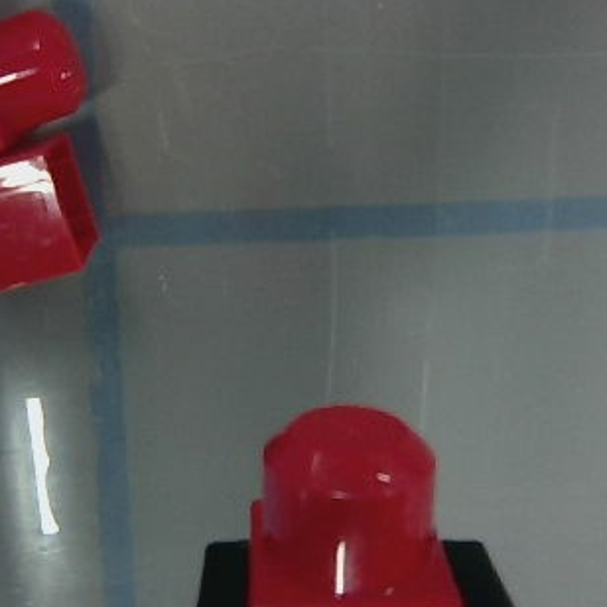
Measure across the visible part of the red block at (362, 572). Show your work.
Real span ~ 3.0 cm
Endpoints: (251, 572), (450, 572)
Span in the image = 450 - 251 = 199 px
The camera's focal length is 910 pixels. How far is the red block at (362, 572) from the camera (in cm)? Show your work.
Distance from the camera = focal length * real span / span in the image = 910 * 3.0 / 199 = 13.7 cm
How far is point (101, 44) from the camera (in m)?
0.245
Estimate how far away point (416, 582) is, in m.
0.137
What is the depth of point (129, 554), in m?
0.287
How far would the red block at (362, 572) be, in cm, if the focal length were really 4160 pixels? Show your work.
Distance from the camera = focal length * real span / span in the image = 4160 * 3.0 / 199 = 62.7 cm
